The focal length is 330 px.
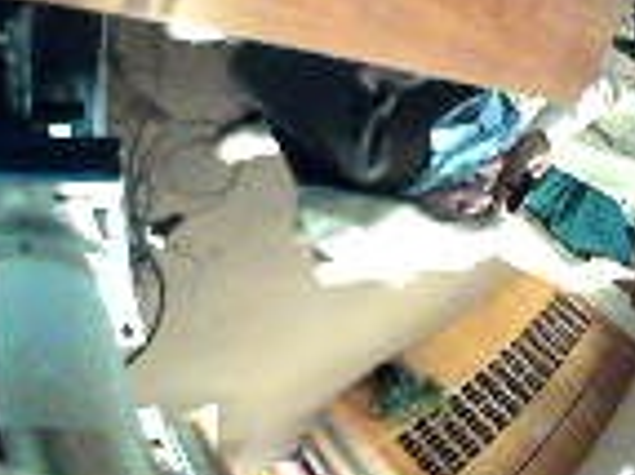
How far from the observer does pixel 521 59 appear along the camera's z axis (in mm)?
197

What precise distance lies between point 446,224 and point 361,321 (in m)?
2.568

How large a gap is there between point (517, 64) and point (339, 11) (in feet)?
0.560

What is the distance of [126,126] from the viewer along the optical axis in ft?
2.786

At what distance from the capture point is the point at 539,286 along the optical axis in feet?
16.526

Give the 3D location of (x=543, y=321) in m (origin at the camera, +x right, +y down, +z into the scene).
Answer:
(3.451, 1.661, 4.863)

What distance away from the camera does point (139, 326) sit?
0.295m

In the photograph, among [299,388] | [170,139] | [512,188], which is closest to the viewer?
[512,188]

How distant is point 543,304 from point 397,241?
5746 mm

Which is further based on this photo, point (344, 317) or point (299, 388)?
point (299, 388)

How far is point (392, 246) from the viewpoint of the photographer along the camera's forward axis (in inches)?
20.31

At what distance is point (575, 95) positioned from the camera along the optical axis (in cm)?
29.9

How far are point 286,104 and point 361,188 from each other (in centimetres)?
19.2

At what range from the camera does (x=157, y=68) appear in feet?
2.486

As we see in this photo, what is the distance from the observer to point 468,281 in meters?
3.981

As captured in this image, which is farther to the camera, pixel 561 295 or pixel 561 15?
pixel 561 295

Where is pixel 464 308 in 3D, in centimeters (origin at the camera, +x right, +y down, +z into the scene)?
(206.1, 116.2, 485.3)

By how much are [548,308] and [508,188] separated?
5.615 meters

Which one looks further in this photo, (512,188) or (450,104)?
(512,188)

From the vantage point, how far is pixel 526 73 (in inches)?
8.44

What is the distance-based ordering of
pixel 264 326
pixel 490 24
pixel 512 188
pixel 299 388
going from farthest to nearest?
pixel 299 388
pixel 264 326
pixel 512 188
pixel 490 24

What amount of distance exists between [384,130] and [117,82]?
698mm

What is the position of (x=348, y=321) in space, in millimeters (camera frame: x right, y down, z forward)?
(225, 673, 2789)
